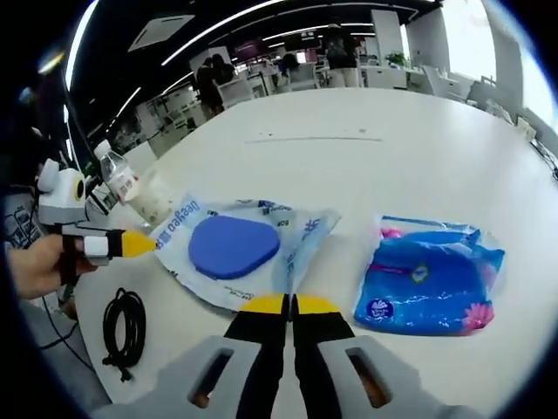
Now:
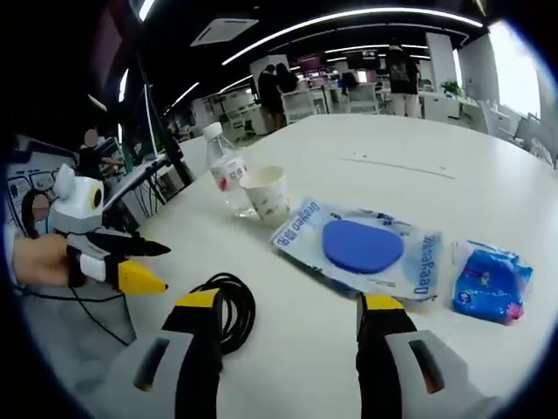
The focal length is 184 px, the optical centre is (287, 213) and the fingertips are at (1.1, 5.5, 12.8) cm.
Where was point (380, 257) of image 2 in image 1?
[245, 256]
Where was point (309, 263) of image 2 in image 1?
[170, 267]
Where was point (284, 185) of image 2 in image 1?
[159, 188]
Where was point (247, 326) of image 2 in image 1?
[136, 342]
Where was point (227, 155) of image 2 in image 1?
[115, 170]
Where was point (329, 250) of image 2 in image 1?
[192, 254]
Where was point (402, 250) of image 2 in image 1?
[277, 245]
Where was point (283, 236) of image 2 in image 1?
[159, 239]
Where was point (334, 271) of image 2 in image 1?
[192, 277]
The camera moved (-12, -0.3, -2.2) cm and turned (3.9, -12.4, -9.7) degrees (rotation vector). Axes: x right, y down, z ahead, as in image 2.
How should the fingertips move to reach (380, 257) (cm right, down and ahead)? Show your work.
In image 1: (245, 256)
Lens distortion: too large to triangulate
Depth ≈ 19.0 cm
Right of the camera ≈ 10.8 cm
Down from the camera ≈ 5.1 cm
From the fingertips = (right, down, depth) - fingertips = (10.8, 5.1, 19.0) - (1.1, 5.5, 12.8) = (9.7, -0.4, 6.2) cm
Between the fingers? no
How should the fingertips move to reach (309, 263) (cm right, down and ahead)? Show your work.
In image 1: (170, 267)
Lens distortion: too large to triangulate
Depth ≈ 21.0 cm
Right of the camera ≈ 2.5 cm
Down from the camera ≈ 5.9 cm
From the fingertips = (right, down, depth) - fingertips = (2.5, 5.9, 21.0) - (1.1, 5.5, 12.8) = (1.4, 0.4, 8.2) cm
Between the fingers? no
